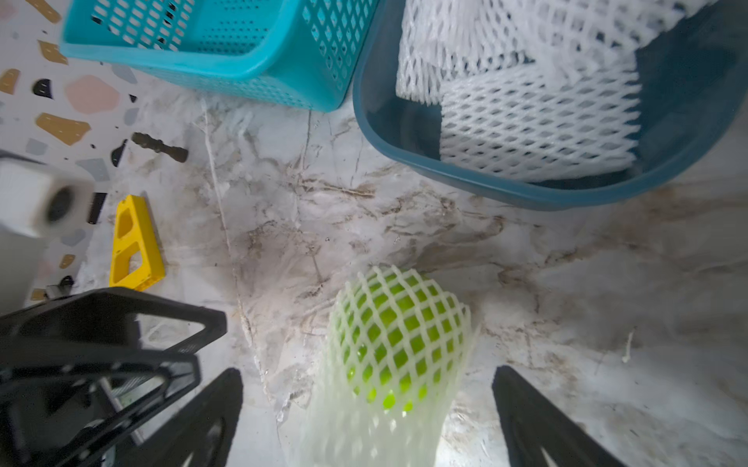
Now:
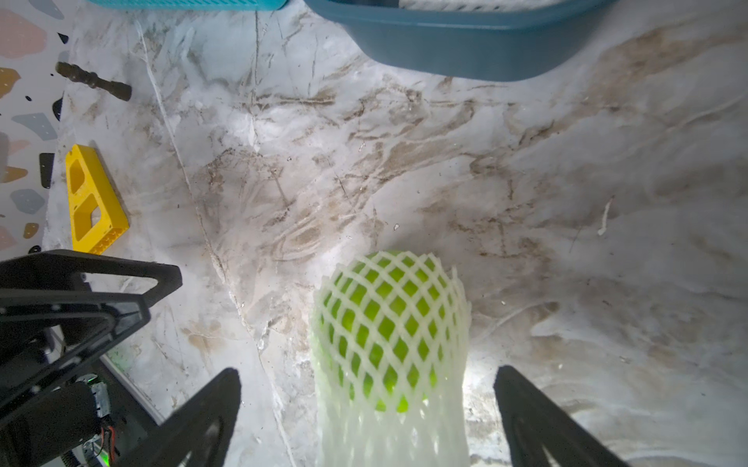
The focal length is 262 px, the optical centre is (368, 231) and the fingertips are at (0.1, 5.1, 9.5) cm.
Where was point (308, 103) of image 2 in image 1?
[349, 193]
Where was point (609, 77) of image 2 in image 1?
[627, 218]
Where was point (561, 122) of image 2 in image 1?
[584, 250]
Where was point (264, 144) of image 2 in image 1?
[305, 222]
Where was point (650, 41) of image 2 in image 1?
[663, 193]
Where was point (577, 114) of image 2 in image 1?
[598, 245]
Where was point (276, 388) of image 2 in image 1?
[290, 465]
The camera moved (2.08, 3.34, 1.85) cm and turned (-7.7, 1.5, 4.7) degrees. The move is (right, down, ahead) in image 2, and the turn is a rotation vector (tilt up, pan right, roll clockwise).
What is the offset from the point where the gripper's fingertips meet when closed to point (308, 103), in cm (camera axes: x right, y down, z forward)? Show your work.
Same point in image 1: (349, 193)
Lens distortion: small, but non-square pixels can throw off triangulation
Depth by eye: about 20.4 cm
Right of the camera: about -4.7 cm
Down from the camera: about -9.3 cm
Offset = (right, down, depth) - fingertips = (-4.7, -9.3, 20.4) - (0.1, 5.1, 9.5) = (-4.8, -14.4, 10.9) cm
If I closed now, would that point be between the fingertips? no
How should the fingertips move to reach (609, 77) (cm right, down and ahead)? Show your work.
Same point in image 1: (627, 218)
Lens distortion: small, but non-square pixels can throw off triangulation
Depth by eye: about 13.2 cm
Right of the camera: about 12.1 cm
Down from the camera: about -7.3 cm
Offset = (right, down, depth) - fingertips = (12.1, -7.3, 13.2) - (0.1, 5.1, 9.5) = (12.0, -12.4, 3.7) cm
If I closed now, would that point be between the fingertips? no
